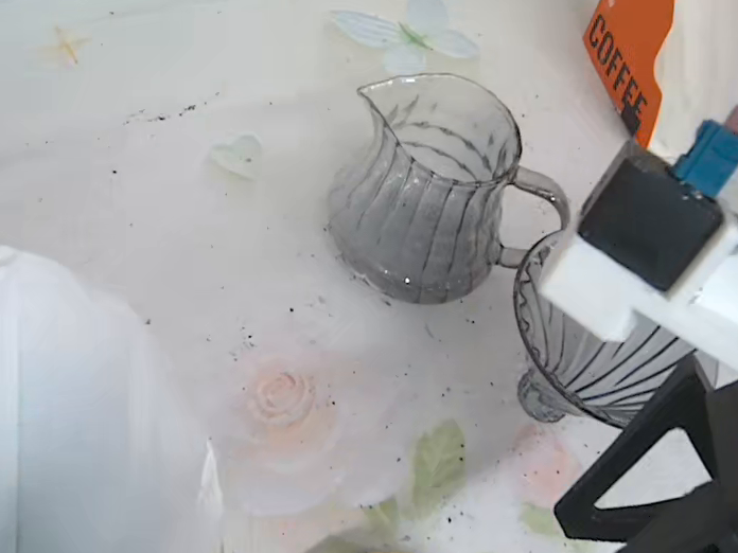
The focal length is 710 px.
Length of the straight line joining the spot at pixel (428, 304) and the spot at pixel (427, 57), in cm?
around 22.1 centimetres
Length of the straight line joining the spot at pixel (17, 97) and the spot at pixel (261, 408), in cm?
around 24.2 centimetres
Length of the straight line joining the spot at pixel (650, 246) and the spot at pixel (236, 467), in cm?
around 23.8 centimetres
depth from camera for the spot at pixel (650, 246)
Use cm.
around 19.7 centimetres
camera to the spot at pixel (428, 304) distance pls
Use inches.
around 16.6 inches
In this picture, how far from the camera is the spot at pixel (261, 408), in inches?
around 14.9 inches
